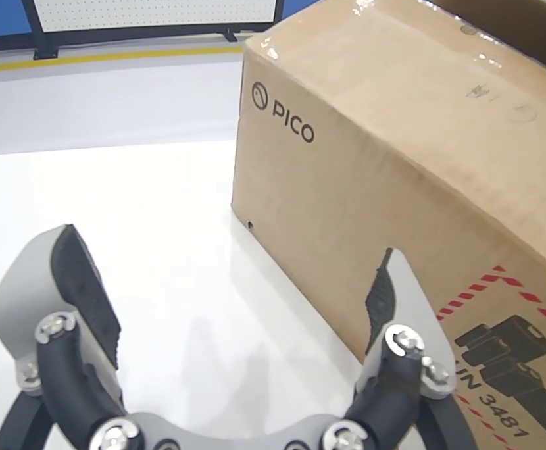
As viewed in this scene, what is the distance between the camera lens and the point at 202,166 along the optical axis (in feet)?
1.21

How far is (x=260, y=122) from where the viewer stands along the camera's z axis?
0.22m

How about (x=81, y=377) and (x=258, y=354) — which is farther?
(x=258, y=354)

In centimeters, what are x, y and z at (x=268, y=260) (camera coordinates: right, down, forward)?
(-0.5, 3.3, 30.0)

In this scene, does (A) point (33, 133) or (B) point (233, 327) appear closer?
(B) point (233, 327)

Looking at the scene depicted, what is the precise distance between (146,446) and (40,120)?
5.669ft

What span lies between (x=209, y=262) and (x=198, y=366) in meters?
0.09

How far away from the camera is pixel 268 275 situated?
0.949ft

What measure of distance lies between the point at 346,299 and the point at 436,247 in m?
0.09

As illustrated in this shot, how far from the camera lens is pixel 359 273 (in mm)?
212

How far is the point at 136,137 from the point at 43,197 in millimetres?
1179

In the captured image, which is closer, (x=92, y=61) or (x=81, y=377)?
(x=81, y=377)

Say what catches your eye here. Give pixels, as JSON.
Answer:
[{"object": "box wall", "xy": [395, 163]}]

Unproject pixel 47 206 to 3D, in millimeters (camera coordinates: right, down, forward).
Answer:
(-233, -20, 294)

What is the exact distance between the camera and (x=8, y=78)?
58.42 inches

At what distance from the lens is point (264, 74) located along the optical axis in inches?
7.47

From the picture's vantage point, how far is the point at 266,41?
19.0 centimetres

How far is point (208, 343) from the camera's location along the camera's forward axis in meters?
0.24
